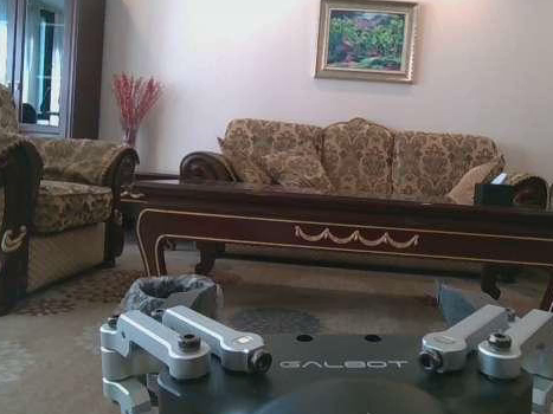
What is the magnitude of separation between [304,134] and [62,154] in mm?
1684

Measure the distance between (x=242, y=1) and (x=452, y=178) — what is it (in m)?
2.184

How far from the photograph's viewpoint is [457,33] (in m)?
3.541

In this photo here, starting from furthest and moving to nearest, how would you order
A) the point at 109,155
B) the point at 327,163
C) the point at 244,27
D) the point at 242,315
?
the point at 244,27
the point at 327,163
the point at 109,155
the point at 242,315

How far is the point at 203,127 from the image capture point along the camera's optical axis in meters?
3.861

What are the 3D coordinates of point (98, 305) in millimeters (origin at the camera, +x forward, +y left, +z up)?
(1893, 700, -390)

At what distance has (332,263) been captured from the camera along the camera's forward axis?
2.851 meters

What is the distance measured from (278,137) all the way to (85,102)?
1.575 metres

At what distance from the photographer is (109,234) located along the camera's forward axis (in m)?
2.469

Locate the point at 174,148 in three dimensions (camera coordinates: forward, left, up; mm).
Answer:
(3897, 840, 489)

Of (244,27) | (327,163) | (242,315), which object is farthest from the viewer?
(244,27)

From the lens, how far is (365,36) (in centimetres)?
362.8

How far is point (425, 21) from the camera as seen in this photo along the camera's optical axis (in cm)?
356.6

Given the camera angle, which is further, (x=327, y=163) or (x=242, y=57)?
(x=242, y=57)

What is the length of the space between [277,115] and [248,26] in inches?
30.05

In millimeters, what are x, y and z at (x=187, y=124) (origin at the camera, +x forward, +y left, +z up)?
(3874, 731, 684)

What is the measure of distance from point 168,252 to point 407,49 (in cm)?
239.3

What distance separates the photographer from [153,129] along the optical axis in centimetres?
391.2

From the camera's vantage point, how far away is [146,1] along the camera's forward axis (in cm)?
382.7

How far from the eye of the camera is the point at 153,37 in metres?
3.846

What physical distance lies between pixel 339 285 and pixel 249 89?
1.999 meters

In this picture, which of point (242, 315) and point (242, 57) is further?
point (242, 57)

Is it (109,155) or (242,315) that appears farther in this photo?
(109,155)
